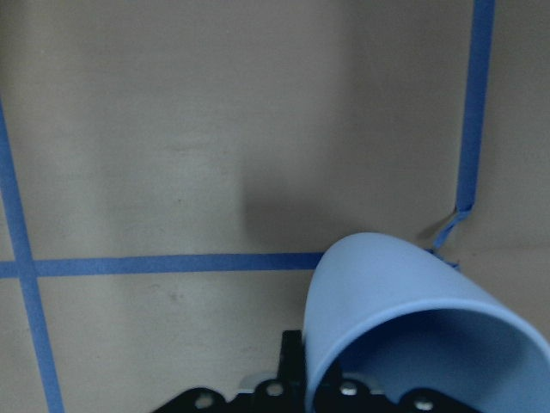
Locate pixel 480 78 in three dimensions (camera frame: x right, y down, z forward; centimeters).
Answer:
(9.9, -6.2, 19.5)

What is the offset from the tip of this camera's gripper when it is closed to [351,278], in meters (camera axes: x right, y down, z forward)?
(0.019, -0.028, 0.008)

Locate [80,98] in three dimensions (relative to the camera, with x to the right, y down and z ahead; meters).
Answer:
(-0.099, -0.054, 0.198)

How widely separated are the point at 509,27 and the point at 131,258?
0.738ft

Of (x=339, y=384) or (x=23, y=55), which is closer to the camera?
(x=339, y=384)

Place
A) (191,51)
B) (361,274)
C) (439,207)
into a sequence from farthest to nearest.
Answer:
(439,207), (191,51), (361,274)

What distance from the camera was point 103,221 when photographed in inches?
8.46

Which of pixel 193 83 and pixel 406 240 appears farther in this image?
pixel 406 240

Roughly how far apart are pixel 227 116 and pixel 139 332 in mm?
136

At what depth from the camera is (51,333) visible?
23.3 centimetres

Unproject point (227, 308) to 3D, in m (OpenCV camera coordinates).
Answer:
(-0.030, 0.059, 0.229)

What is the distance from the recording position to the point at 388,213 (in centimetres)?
21.3

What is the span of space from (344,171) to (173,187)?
90mm

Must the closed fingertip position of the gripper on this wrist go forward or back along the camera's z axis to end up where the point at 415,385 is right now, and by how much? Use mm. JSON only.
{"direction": "forward", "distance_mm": 25}

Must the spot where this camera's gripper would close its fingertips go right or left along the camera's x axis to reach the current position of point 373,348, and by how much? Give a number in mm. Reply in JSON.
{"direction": "right", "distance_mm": 37}

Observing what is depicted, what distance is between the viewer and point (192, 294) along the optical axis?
22.6 centimetres

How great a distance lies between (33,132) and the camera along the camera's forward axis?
20.2cm

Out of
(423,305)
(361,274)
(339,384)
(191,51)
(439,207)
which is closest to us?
(339,384)

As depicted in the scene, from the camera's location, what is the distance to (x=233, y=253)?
8.65 inches

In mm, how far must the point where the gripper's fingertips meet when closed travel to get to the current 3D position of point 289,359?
30

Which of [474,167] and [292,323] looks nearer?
[474,167]

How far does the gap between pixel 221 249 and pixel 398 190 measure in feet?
0.33

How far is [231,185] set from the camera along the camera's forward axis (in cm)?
20.9

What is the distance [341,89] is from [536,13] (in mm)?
98

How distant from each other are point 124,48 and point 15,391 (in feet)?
0.71

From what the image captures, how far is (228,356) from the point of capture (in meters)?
0.24

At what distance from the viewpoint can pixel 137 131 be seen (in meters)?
0.20
